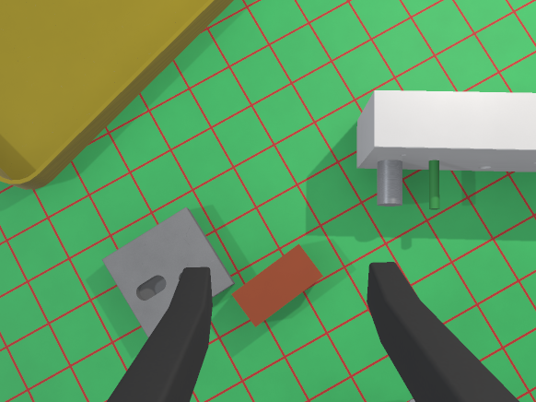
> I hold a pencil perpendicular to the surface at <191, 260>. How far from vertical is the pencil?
0°
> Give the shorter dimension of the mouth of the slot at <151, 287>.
0.014 meters
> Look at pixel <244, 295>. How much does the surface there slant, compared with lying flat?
0°
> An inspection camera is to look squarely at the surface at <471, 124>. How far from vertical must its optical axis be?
0°
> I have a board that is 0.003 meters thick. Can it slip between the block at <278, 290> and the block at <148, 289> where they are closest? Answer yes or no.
yes
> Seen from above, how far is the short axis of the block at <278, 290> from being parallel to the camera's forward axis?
37°
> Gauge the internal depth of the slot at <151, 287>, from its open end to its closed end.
0.014 meters
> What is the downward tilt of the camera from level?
83°
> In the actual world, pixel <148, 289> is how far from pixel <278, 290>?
0.110 meters
